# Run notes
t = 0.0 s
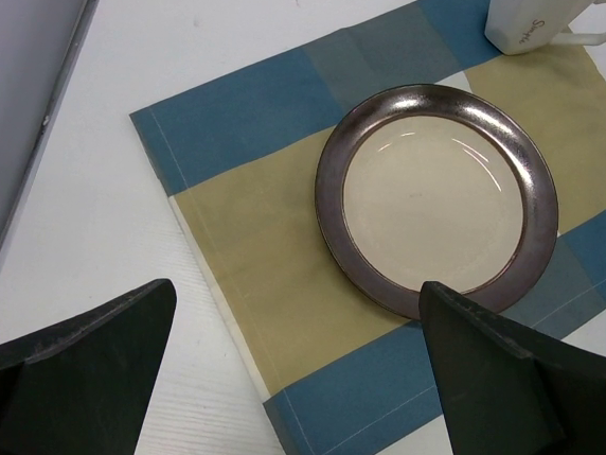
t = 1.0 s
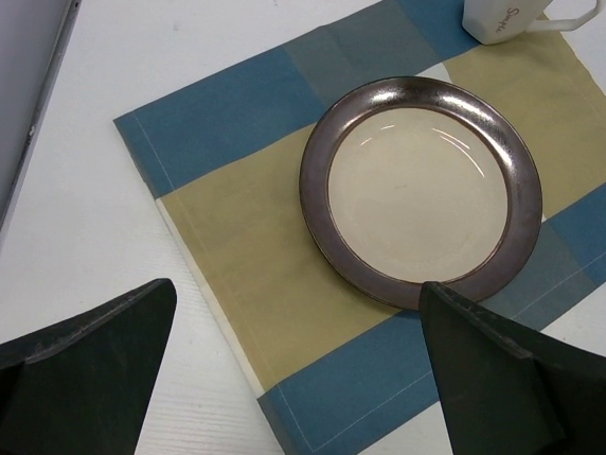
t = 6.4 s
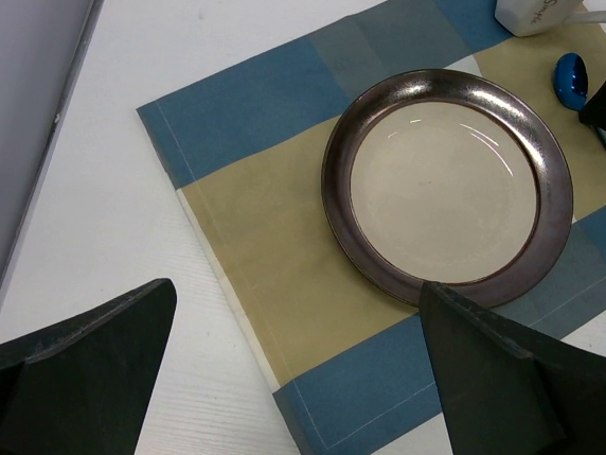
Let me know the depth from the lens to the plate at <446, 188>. 37.6 cm
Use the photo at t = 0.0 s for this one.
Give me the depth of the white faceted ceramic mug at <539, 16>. 37.7 cm
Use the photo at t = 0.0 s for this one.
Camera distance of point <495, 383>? 8.7 cm
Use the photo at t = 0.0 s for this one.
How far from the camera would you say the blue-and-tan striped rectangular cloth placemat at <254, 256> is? 36.7 cm
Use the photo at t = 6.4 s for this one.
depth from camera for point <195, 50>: 41.5 cm
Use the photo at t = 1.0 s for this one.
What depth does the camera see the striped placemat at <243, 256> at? 36.9 cm
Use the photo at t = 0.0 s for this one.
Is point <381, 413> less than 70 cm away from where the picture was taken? yes
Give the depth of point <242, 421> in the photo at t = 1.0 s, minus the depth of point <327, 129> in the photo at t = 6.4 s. -5.8 cm
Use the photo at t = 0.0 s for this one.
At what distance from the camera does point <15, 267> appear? 35.5 cm
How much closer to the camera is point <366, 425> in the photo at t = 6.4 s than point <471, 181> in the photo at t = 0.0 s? 5.6 cm
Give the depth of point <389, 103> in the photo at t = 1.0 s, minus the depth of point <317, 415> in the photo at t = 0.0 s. 6.2 cm
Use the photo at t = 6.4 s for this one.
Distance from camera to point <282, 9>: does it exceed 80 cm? no
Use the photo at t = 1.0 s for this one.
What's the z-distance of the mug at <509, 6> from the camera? 38.7 cm
